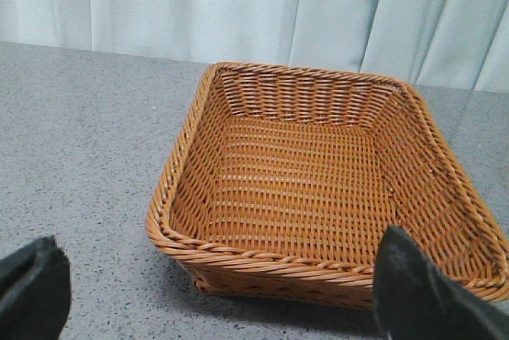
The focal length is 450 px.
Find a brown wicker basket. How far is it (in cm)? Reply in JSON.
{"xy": [293, 164], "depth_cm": 46.8}
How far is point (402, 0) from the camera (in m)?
0.649
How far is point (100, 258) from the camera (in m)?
0.350
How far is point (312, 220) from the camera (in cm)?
39.3
